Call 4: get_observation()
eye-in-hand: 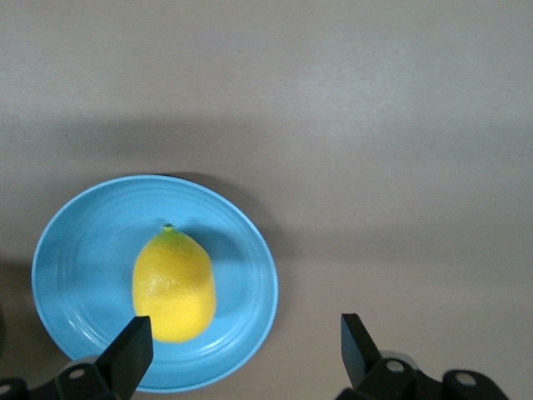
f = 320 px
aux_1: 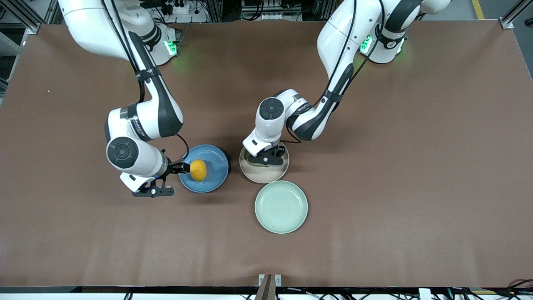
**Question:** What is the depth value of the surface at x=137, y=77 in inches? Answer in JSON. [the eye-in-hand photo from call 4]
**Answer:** {"result_in": 9.5}

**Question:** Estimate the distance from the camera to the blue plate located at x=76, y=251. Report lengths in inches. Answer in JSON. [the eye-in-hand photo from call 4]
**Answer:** {"result_in": 10.0}

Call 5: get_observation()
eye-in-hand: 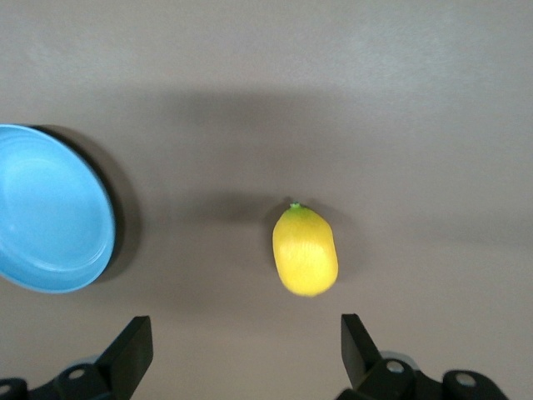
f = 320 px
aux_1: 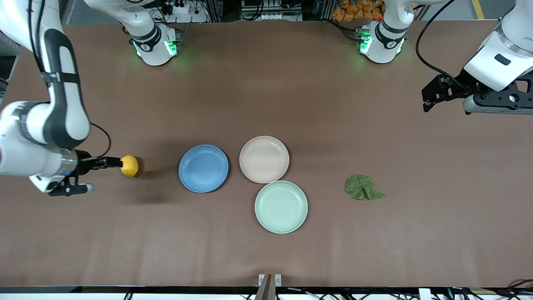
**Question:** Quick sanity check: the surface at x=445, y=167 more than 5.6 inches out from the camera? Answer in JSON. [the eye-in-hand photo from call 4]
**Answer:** {"result": true}

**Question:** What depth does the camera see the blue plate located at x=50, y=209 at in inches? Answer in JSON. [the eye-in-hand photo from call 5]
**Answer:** {"result_in": 14.4}

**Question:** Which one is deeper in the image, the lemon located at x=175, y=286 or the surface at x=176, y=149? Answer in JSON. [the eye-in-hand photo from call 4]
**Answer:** {"result": "surface at x=176, y=149"}

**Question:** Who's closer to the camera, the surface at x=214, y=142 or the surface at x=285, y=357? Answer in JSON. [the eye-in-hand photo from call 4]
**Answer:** {"result": "surface at x=214, y=142"}

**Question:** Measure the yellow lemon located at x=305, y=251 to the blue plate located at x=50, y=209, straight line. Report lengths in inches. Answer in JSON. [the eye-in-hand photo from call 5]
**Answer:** {"result_in": 11.6}

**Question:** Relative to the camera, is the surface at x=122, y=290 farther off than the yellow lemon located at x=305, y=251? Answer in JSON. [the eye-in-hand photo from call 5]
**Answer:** {"result": true}

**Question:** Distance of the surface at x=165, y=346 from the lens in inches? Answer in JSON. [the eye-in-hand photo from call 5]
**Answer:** {"result_in": 16.5}

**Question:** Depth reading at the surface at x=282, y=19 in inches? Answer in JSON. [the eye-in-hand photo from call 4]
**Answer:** {"result_in": 9.4}

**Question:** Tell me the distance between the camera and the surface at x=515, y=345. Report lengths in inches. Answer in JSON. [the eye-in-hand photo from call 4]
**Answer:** {"result_in": 12.5}

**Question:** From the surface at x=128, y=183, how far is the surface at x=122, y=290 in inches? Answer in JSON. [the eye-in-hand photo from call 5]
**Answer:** {"result_in": 5.7}

